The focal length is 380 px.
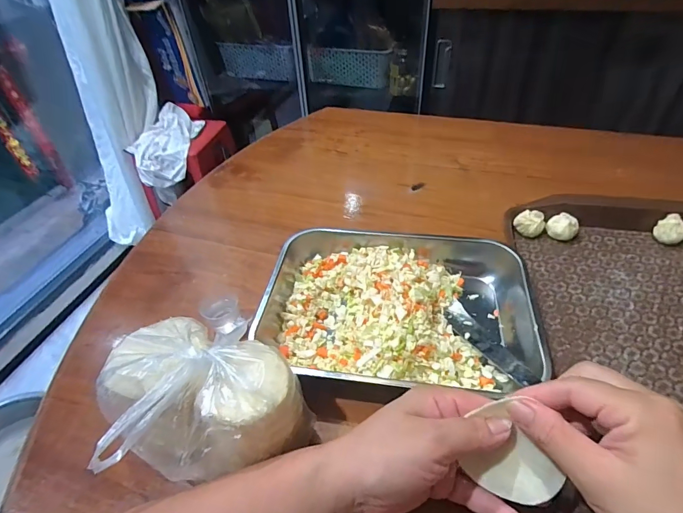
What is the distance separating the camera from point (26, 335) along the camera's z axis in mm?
1396

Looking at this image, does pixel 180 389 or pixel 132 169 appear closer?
pixel 180 389

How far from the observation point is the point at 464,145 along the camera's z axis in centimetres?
65.8

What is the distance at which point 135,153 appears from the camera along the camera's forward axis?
1.473 metres

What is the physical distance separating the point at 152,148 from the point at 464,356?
146.2 centimetres

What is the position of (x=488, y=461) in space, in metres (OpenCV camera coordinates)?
(0.098, 0.137, 0.255)

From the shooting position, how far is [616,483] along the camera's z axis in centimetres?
18.8

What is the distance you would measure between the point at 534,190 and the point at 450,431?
1.381 ft

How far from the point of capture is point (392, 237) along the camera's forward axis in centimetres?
45.8

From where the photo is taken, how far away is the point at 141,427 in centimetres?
24.5

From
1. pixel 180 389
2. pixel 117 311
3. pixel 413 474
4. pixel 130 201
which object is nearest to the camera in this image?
pixel 413 474

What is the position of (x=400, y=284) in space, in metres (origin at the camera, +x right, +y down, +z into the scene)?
(0.060, 0.028, 0.388)

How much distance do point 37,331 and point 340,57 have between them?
1.540 metres

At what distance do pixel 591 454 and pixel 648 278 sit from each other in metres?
0.305

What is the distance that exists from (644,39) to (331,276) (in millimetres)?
1253

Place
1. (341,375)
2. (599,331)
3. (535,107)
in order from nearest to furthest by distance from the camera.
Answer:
(341,375), (599,331), (535,107)

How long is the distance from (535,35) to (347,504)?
4.552 feet

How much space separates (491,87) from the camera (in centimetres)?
130.1

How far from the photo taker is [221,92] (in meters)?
1.750

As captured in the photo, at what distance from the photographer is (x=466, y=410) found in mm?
253

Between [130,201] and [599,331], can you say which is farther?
[130,201]

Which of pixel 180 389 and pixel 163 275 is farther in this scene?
pixel 163 275

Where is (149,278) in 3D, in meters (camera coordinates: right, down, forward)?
(-0.236, 0.027, 0.472)
